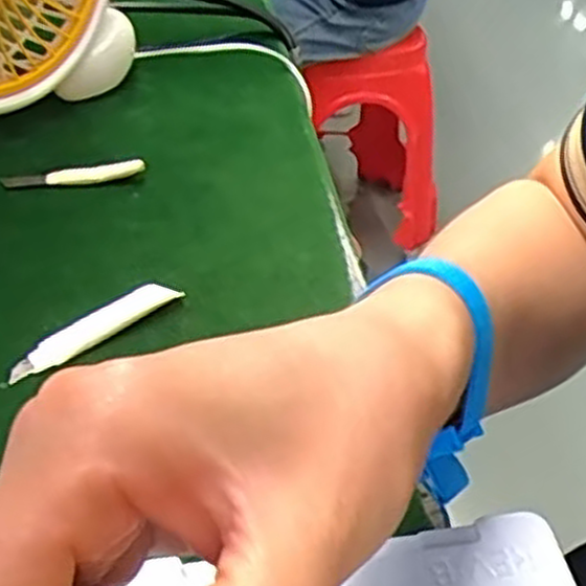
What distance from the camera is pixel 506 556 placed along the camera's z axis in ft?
0.918

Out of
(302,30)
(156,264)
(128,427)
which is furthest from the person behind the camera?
(302,30)

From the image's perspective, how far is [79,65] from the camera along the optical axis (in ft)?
1.931

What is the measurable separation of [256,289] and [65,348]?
0.101 meters

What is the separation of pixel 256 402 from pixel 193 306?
10.67 inches

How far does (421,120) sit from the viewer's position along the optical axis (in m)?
1.538

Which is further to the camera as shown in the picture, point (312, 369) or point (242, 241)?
point (242, 241)

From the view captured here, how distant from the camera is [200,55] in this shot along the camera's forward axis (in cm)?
65.1

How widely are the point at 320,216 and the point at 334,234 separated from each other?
0.021m

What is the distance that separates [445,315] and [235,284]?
0.231 meters

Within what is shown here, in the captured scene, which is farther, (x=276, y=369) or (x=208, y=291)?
(x=208, y=291)

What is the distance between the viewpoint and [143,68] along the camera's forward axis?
0.638 metres

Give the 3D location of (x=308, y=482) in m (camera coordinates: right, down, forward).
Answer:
(0.003, 0.035, 0.153)

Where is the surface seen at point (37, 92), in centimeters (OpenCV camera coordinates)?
(-17.2, -13.4, 56.7)

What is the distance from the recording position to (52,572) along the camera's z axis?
13.6cm

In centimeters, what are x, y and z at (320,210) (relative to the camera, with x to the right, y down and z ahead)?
(1.7, -4.9, 50.1)

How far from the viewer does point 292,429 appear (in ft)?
0.515

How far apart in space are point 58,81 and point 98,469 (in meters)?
0.488

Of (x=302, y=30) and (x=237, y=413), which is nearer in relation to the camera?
(x=237, y=413)

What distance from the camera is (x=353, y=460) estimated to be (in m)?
0.159

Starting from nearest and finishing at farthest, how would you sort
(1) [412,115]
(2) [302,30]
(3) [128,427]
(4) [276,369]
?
(3) [128,427] < (4) [276,369] < (2) [302,30] < (1) [412,115]

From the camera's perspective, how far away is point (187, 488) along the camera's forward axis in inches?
5.81

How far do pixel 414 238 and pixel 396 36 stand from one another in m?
0.378
